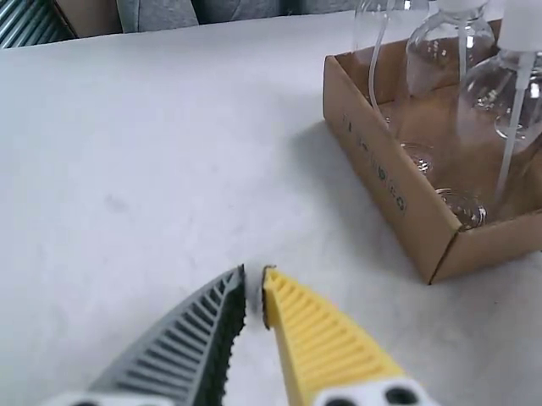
Give me the depth of the spot at pixel (535, 374). Answer in meters.
Answer:
0.17 metres
Depth estimate for the spot at pixel (345, 233), please. Answer in meters.
Answer:
0.23 metres
Depth of the spot at pixel (116, 219) from the viewer? Answer in meters.
Answer:
0.25 metres
How far is the spot at pixel (535, 374) to the spot at pixel (116, 219)? Answer in meters.
Answer:
0.24 metres
Need depth of the spot at pixel (22, 214) from the camera. Answer in meters.
Answer:
0.26 metres
